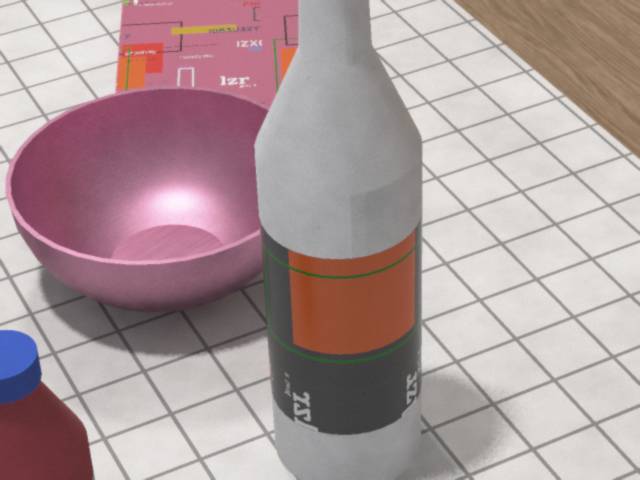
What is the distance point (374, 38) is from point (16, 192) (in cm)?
33.4

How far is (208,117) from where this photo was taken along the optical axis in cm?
102.0

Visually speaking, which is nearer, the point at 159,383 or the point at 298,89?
the point at 298,89

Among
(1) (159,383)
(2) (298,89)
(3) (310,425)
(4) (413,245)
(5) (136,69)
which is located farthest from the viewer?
(5) (136,69)

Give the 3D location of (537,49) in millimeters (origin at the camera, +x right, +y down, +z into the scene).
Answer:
(309, -270, 2383)

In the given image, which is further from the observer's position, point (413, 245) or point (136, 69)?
point (136, 69)

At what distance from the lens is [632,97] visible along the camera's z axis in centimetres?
227.8

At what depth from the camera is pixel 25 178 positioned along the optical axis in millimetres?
972

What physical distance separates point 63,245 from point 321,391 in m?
0.243

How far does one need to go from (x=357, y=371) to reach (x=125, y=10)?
495 millimetres

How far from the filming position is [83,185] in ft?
3.317

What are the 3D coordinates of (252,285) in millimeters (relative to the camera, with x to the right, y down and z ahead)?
(-39, 26, 975)

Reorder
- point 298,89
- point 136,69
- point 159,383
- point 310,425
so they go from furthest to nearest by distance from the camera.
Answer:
1. point 136,69
2. point 159,383
3. point 310,425
4. point 298,89

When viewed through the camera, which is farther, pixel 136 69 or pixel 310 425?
pixel 136 69

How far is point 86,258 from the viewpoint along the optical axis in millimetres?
887

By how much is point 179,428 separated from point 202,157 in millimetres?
207

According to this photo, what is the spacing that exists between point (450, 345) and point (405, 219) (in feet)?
0.618

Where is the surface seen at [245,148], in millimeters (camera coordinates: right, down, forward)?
(-45, -55, 1014)

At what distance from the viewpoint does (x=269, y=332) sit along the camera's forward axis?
0.813 metres

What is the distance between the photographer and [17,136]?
1.104 metres

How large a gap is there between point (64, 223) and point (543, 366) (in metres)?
0.295

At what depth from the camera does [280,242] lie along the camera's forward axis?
761mm

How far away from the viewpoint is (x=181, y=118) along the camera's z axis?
102.3 centimetres
